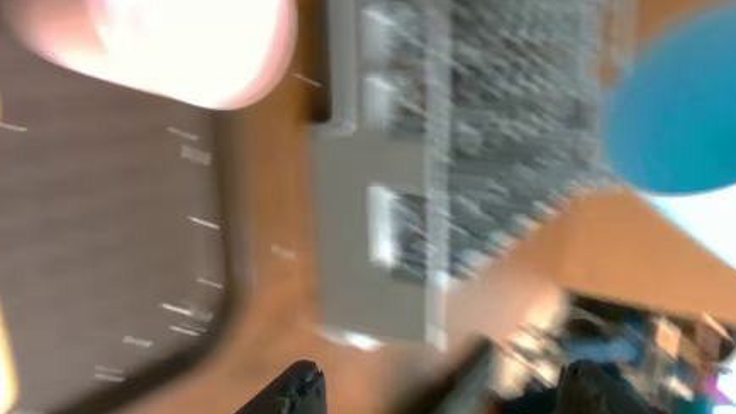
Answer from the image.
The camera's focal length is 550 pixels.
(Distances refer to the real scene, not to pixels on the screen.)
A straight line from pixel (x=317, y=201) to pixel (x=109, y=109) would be 15.2 cm long.
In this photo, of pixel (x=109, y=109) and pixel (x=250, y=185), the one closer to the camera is pixel (x=109, y=109).
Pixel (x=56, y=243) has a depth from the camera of 26.6 cm.
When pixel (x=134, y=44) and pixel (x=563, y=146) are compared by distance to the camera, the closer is pixel (x=134, y=44).
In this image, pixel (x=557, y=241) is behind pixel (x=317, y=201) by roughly 50.5 cm.
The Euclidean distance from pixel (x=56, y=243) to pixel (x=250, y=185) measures 11.3 cm.
